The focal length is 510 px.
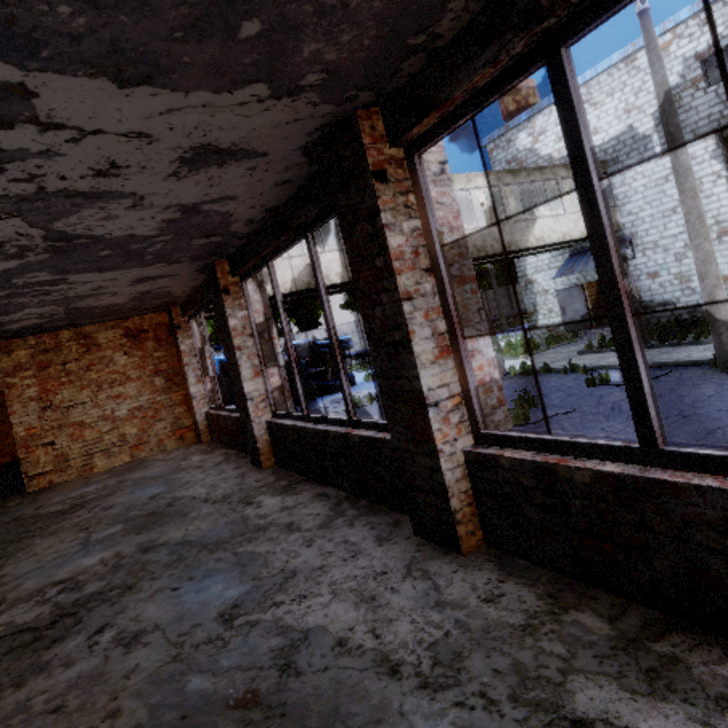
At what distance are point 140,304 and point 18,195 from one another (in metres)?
6.79

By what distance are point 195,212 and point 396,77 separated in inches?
101

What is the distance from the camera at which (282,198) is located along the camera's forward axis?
5174 millimetres

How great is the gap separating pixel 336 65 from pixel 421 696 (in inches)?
129

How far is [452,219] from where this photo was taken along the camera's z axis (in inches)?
152

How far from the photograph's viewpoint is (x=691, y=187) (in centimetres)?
1215

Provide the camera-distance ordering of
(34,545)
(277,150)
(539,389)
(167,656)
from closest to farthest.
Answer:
(167,656) < (277,150) < (34,545) < (539,389)

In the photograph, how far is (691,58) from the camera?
62.4ft

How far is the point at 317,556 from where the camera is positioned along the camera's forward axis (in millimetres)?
4218

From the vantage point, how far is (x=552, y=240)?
20761 millimetres

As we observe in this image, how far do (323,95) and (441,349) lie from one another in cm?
188

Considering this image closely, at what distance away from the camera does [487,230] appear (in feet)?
62.9

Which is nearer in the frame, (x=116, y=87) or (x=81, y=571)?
(x=116, y=87)

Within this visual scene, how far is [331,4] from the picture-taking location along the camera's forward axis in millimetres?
2292

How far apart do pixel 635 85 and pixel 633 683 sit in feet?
79.8

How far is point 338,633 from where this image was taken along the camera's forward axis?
310 cm

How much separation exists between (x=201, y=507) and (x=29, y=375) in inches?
263

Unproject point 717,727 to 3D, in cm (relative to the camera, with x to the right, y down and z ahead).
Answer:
(126, 130, 206)

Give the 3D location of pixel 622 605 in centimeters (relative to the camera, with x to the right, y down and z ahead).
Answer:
(131, 123, 286)

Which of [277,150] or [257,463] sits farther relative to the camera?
[257,463]

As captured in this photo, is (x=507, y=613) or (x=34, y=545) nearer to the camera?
(x=507, y=613)

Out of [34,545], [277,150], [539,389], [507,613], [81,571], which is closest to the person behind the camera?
[507,613]

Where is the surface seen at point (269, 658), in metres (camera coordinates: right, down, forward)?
(-0.55, 1.66, 3.00)
